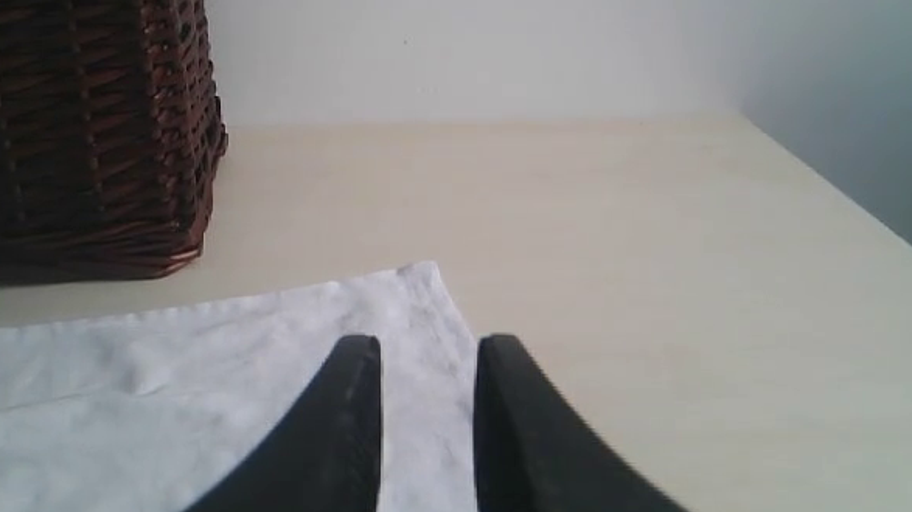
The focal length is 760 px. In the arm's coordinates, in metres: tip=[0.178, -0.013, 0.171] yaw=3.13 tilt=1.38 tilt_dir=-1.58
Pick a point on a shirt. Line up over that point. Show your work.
Shirt: at (165, 410)
Spot straight below the gripper: below the image
Gap right in the image ≈ -0.121 m
Gap up in the image ≈ 0.177 m
Image right, in the arm's axes = (cos(yaw), sin(yaw)) = (cos(3.13), sin(3.13)) = (-1.000, 0.012)
Image up, in the arm's axes = (-sin(yaw), cos(yaw)) = (-0.012, -1.000)
Move = gap right × image right + gap up × image up = -0.121 × (-1.000, 0.012) + 0.177 × (-0.012, -1.000) = (0.119, -0.178) m
Goal = tip + move = (0.178, -0.013) + (0.119, -0.178) = (0.297, -0.191) m
Distance to move = √(0.119² + (-0.178)²) = 0.214 m
Lined up before moving (within 0.02 m)? 0.214 ≥ 0.02, so no
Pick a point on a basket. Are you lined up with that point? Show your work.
Basket: at (56, 67)
Spot straight below the gripper: below the image
Gap right in the image ≈ -0.193 m
Gap up in the image ≈ 0.297 m
Image right, in the arm's axes = (cos(yaw), sin(yaw)) = (cos(3.13), sin(3.13)) = (-1.000, 0.012)
Image up, in the arm's axes = (-sin(yaw), cos(yaw)) = (-0.012, -1.000)
Move = gap right × image right + gap up × image up = -0.193 × (-1.000, 0.012) + 0.297 × (-0.012, -1.000) = (0.189, -0.299) m
Goal = tip + move = (0.178, -0.013) + (0.189, -0.299) = (0.367, -0.312) m
Distance to move = √(0.189² + (-0.299)²) = 0.354 m
Lined up (within 0.02 m)? 0.354 ≥ 0.02, so no
